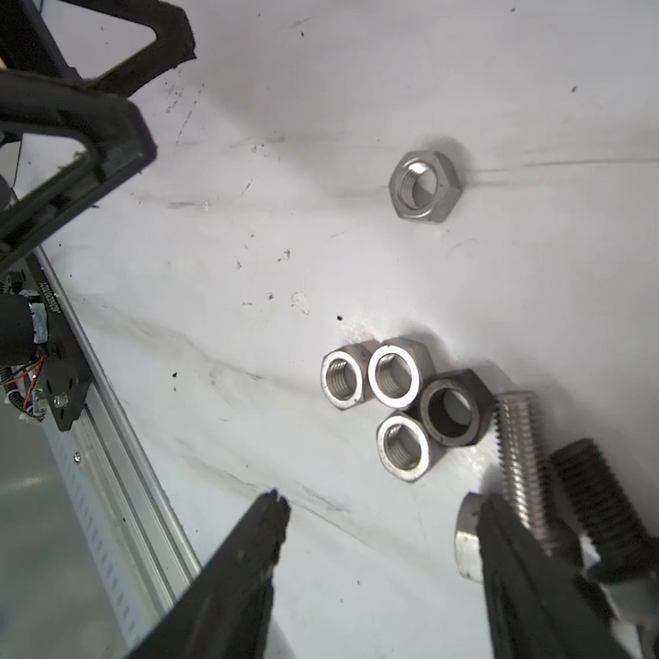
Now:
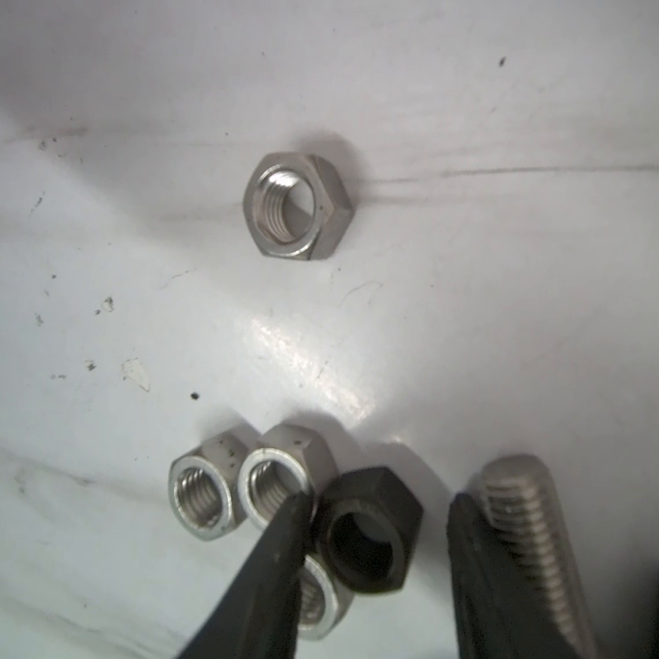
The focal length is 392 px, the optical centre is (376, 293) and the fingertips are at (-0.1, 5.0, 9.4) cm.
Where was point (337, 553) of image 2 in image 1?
[430, 419]
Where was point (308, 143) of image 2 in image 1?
[434, 145]
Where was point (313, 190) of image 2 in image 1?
[436, 174]
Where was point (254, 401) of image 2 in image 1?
[380, 321]
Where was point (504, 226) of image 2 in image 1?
[568, 200]
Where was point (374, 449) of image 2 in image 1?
[462, 358]
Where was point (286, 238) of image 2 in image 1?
[415, 206]
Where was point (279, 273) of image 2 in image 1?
[406, 233]
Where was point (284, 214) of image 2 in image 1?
[413, 193]
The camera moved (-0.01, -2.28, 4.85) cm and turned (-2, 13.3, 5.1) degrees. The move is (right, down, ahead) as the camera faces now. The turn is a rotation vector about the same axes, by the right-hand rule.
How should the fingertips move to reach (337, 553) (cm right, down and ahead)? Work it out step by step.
Match in image 1: (430, 419)
Lens distortion: small
With the camera's turn undone = (430, 419) rotated by (2, -13.3, -5.1) degrees = (349, 402)
Disparity in y = 402 − 553 = -151 px
Pixels from centre = 402 − 293 = 109 px
Depth = (focal length × move down − pixels from centre × move ahead) ÷ disparity = (392 × (-2.28) − 109 × 4.85) ÷ (-151) = (-893.76 − 528.65) ÷ (-151) = -1422.41 ÷ (-151) = 9.4 cm
Right of the camera ≈ -0.9 cm
Down from the camera ≈ 5.8 cm
Offset = (right, down, depth) − fingertips = (-0.9, 5.8, 9.4) − (-0.1, 5.0, 9.4) = (-0.8, 0.8, 0.0) cm
Is that point where the fingertips would close? yes
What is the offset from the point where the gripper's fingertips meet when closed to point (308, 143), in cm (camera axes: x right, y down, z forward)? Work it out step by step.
Match in image 1: (434, 145)
Lens distortion: small
With the camera's turn undone = (434, 145) rotated by (2, -13.3, -5.1) degrees = (329, 129)
Disparity in x = 329 − 308 = 21 px
Pixels from centre = 329 − 376 = -47 px
Depth = (focal length × move right − pixels from centre × move ahead) ÷ disparity = (392 × (-0.01) − (-47) × 4.85) ÷ 21 = (-3.92 − (-227.95)) ÷ 21 = 224.03 ÷ 21 = 10.7 cm
Right of the camera ≈ -1.8 cm
Down from the camera ≈ -3.8 cm
Offset = (right, down, depth) − fingertips = (-1.8, -3.8, 10.7) − (-0.1, 5.0, 9.4) = (-1.7, -8.8, 1.3) cm
Is that point where the fingertips would close? no
